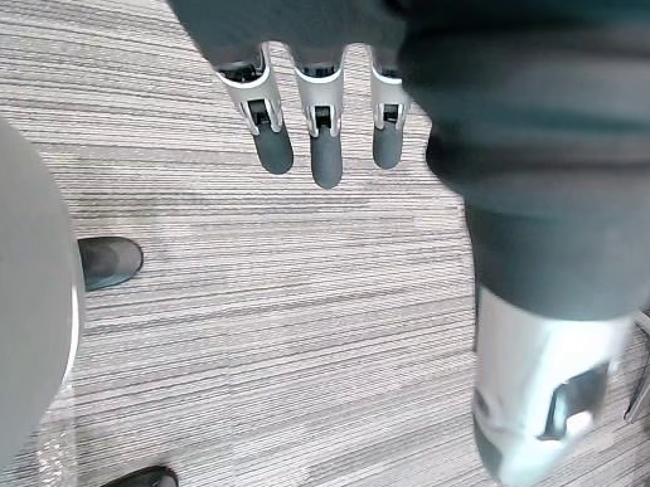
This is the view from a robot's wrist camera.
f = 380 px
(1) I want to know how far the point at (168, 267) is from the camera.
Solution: 0.522 m
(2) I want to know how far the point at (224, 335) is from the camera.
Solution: 0.550 m
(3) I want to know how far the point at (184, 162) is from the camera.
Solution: 0.532 m
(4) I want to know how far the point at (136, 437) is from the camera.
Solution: 0.509 m
